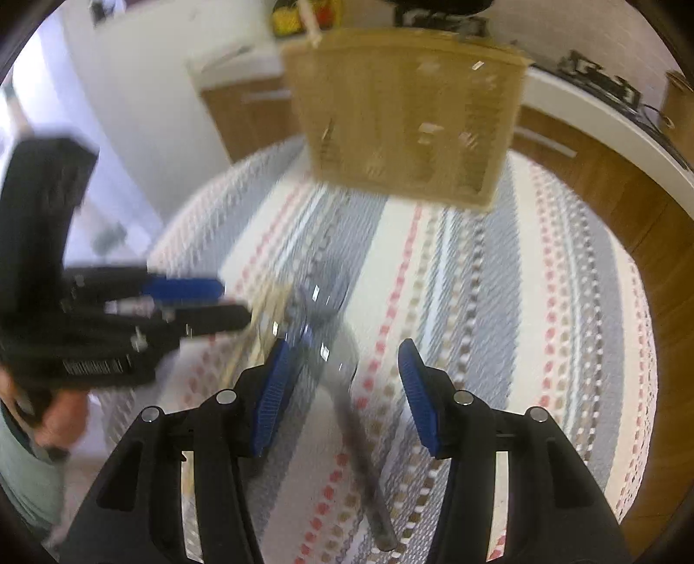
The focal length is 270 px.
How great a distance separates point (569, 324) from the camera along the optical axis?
5.93 inches

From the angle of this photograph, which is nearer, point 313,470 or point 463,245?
point 313,470

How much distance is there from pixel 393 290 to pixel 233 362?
12.8 cm

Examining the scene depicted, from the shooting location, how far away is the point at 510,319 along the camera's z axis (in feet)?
0.538

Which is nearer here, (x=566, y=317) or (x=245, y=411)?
(x=245, y=411)

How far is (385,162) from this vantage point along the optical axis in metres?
0.209

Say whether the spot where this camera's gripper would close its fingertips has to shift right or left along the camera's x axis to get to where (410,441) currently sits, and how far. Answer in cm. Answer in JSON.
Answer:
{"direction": "right", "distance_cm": 3.8}

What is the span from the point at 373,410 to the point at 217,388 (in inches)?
4.43

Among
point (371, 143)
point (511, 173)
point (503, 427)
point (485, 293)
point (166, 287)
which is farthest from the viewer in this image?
point (511, 173)

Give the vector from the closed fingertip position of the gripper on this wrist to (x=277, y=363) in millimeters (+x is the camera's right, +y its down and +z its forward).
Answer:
(-27, -5, -32)

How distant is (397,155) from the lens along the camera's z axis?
198 mm

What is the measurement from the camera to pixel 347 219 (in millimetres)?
230

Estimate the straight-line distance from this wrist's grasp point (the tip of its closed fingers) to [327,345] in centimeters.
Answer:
4.9

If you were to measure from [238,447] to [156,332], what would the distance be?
66 mm

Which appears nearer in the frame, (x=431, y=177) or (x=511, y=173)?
(x=431, y=177)

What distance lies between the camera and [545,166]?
29.4cm

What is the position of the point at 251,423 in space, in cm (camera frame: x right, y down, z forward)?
(-2.8, 4.1, 6.7)

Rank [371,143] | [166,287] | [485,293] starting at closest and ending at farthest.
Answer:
[166,287] → [485,293] → [371,143]

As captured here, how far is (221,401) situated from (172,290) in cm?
11.9

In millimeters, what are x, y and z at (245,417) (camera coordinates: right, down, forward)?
(-30, 40, 69)

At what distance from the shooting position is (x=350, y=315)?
185mm

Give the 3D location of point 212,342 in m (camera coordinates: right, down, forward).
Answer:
(-0.104, 0.047, 0.188)

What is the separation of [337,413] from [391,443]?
0.125ft

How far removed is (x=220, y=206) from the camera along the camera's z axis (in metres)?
0.270

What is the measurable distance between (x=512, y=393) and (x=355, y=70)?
0.241 m

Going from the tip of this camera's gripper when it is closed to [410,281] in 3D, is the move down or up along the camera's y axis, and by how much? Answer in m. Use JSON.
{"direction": "up", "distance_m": 0.037}

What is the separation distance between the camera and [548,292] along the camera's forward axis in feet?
0.548
